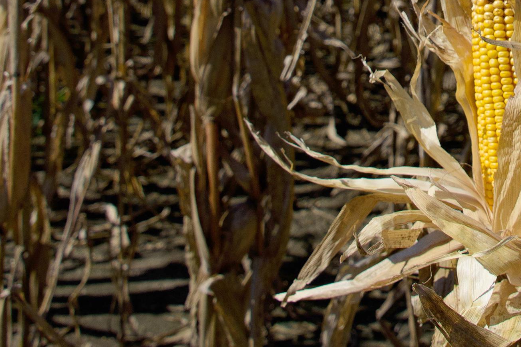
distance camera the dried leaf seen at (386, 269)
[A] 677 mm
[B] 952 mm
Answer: [A] 677 mm
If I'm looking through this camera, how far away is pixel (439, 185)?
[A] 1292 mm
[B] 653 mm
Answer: [B] 653 mm
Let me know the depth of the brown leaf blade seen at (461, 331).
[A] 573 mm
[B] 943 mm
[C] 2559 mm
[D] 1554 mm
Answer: [A] 573 mm
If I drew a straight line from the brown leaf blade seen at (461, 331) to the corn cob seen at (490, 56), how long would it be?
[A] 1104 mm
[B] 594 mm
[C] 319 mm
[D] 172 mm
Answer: [D] 172 mm
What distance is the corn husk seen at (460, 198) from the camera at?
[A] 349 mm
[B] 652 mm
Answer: [B] 652 mm
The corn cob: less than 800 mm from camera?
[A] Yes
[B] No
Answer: [A] Yes
